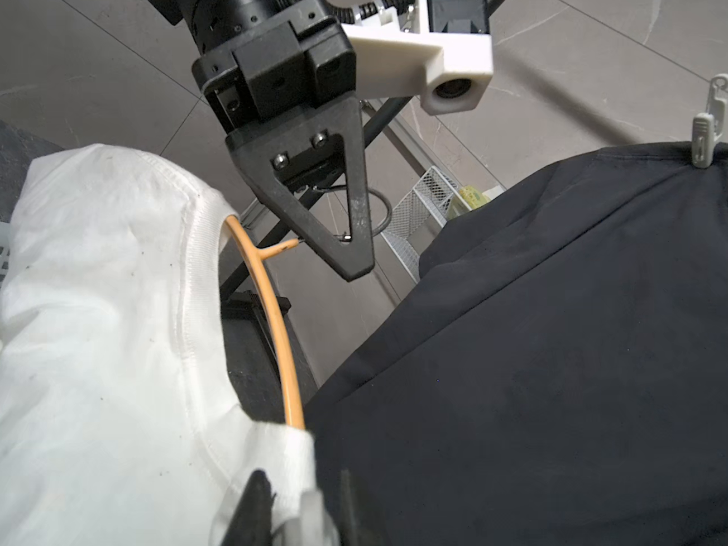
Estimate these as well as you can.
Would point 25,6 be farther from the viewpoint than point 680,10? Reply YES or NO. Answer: NO.
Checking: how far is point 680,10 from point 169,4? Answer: 71.8 centimeters.
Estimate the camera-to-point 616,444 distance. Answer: 29.7 centimeters.
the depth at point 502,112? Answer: 70.6 centimeters.
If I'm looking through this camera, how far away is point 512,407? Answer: 36.3 centimeters.
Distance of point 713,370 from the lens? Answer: 29.1 centimeters.
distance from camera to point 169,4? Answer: 19.9 centimeters.
